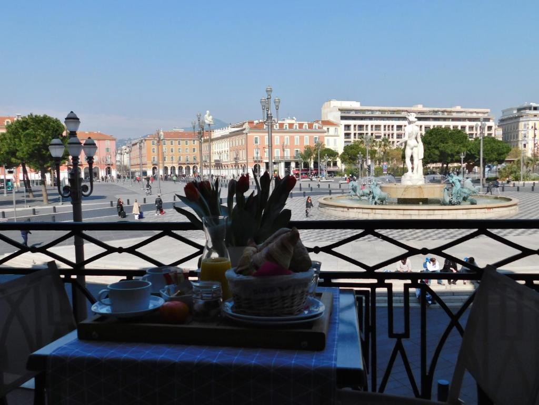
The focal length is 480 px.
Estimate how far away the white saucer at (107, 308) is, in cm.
149.2
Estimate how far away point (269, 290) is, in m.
1.382
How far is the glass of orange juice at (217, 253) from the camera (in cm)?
165.3
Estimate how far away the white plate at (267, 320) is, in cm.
138.1
